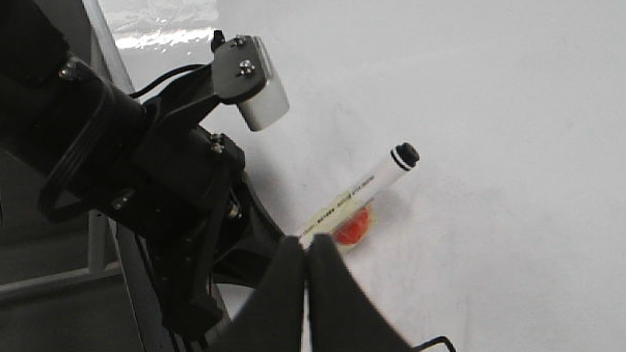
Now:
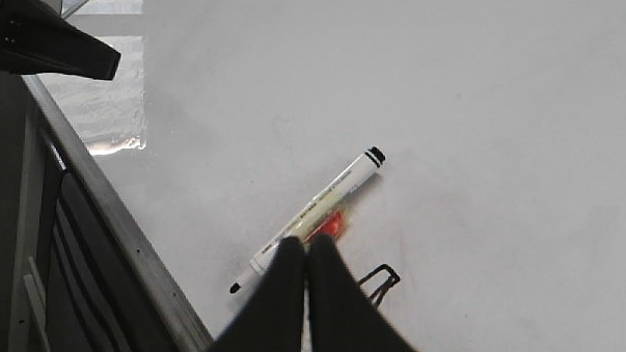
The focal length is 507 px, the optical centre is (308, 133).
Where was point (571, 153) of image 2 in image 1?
out of view
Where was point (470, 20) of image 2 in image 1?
[602, 12]
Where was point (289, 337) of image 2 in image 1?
on the gripper
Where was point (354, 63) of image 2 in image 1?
[437, 49]
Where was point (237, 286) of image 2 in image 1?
hidden
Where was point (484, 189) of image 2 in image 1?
[584, 271]
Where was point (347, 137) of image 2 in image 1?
[417, 153]
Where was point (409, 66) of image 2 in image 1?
[508, 68]
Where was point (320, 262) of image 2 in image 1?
on the gripper
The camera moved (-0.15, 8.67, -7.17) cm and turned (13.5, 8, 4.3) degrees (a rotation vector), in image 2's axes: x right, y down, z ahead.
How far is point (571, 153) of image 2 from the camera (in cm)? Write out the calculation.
In image 1: out of view, so can't triangulate
Depth by eye: about 31.9 cm
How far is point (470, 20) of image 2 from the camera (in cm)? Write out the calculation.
In image 1: (602, 12)
Lens distortion: small
With the camera's turn undone = (602, 12) rotated by (-13.5, -8, -4.3) degrees = (502, 120)
Disparity in y = 120 - 20 = 100 px
Pixels from centre = 120 - 133 = -13 px
Depth = (focal length * move down - pixels from centre * move ahead) / disparity = (507 * 8.67 - (-13) * (-7.17)) / 100 = (4395.69 - 93.21) / 100 = 4302.48 / 100 = 43.0 cm
